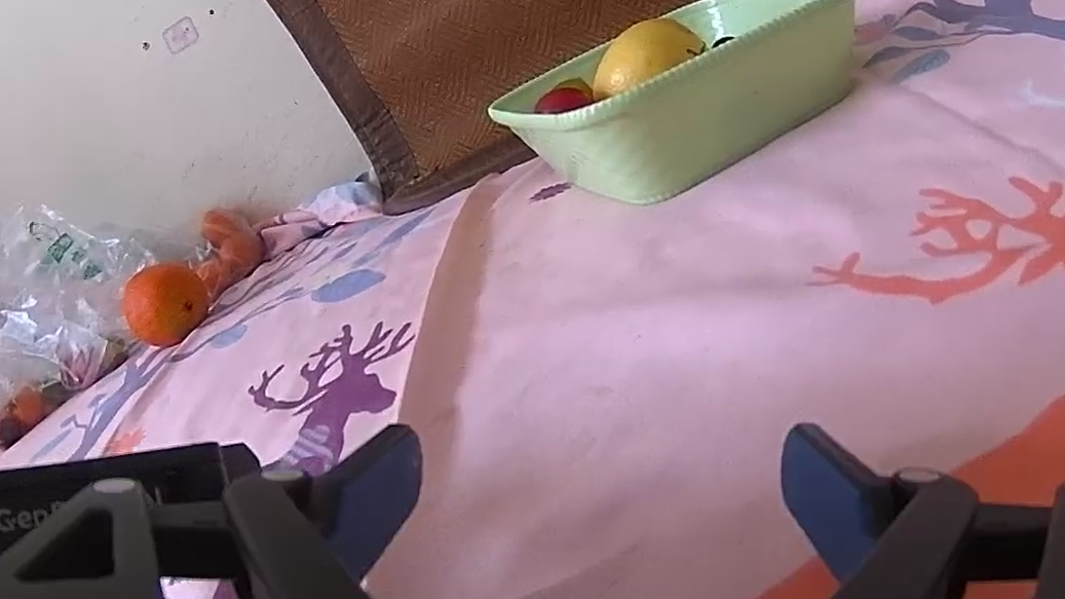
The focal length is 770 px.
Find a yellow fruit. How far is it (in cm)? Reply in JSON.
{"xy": [652, 44], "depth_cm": 35.9}
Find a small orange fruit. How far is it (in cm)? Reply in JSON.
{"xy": [166, 299], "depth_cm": 49.0}
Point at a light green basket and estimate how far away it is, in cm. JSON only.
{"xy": [641, 146], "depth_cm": 31.6}
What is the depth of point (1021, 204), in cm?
21.2
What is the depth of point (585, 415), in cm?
22.2
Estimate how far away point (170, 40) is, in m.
0.59
